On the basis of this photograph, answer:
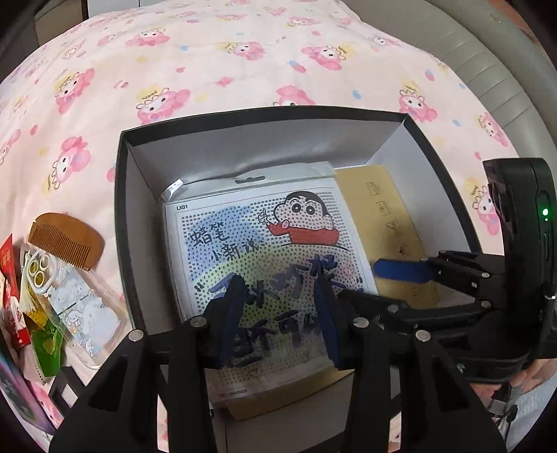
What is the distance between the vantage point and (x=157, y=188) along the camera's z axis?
172 millimetres

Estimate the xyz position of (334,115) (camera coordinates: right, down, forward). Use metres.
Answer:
(0.052, -0.101, 0.168)

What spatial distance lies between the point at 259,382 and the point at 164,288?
10.3cm

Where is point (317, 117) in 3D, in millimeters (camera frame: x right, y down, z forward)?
(36, -95, 166)

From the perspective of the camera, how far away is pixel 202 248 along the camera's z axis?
6.34 inches

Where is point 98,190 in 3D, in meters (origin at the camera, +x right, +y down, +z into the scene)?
(-0.195, -0.041, 0.172)

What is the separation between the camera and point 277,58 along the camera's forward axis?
0.934 feet

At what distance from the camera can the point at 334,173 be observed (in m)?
0.223

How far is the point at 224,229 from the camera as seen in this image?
170mm

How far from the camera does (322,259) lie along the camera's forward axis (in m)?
0.177

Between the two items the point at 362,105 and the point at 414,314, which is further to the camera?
the point at 362,105

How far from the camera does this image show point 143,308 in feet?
0.300

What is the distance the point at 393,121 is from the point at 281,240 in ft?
0.631

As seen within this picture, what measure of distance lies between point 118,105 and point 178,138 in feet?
0.664

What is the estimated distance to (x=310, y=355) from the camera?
0.488ft

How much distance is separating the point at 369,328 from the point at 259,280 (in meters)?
0.102

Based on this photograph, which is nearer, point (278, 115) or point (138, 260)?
point (138, 260)

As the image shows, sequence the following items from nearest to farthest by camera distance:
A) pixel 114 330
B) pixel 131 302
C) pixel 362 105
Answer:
pixel 131 302, pixel 114 330, pixel 362 105

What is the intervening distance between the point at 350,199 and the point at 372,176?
2.41 inches

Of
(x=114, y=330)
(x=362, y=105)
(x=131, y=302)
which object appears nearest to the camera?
(x=131, y=302)

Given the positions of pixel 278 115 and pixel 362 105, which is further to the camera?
pixel 362 105

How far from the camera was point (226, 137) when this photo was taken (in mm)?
153

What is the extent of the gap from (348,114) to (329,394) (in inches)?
10.11
